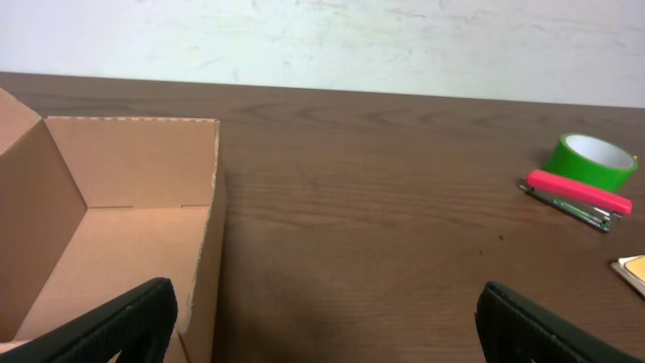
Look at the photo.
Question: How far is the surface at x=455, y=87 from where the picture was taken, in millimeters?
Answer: About 647 mm.

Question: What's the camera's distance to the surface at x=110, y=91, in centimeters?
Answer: 52.0 cm, roughly.

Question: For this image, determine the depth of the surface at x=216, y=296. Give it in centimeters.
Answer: 24.9 cm or so.

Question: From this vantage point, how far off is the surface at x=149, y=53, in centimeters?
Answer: The camera is 54.9 cm from the surface at x=149, y=53.

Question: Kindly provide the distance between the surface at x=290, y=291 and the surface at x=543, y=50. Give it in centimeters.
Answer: 66.3 cm or so.

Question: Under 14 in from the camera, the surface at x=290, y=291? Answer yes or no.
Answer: yes

